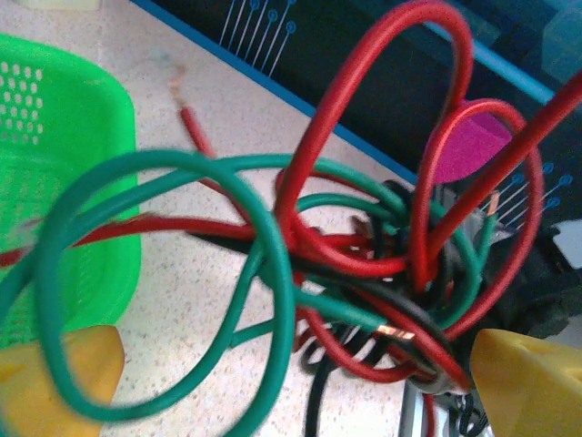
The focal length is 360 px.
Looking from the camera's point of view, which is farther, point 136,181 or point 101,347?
point 136,181

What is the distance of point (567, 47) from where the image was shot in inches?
19.05

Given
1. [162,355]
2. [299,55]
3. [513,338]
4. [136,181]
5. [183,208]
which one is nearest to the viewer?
[513,338]

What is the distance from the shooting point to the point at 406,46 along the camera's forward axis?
1.806ft

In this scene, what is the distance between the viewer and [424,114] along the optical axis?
599 mm

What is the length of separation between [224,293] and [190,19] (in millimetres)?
557

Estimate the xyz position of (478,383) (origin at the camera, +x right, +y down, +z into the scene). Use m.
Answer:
(0.049, 0.043, 0.091)

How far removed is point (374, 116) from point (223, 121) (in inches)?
11.16

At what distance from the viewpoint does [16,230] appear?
0.273 m

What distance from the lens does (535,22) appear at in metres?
0.481

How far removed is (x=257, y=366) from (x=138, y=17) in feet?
1.903

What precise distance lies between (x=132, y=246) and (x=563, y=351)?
0.651 ft

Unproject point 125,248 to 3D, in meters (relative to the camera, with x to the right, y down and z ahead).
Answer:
(-0.095, 0.017, 0.202)

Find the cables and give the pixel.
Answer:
(346, 273)

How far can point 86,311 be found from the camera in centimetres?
17.4

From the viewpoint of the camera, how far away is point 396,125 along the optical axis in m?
0.626

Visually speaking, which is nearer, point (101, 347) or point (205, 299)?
point (101, 347)

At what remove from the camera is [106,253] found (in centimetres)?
20.4
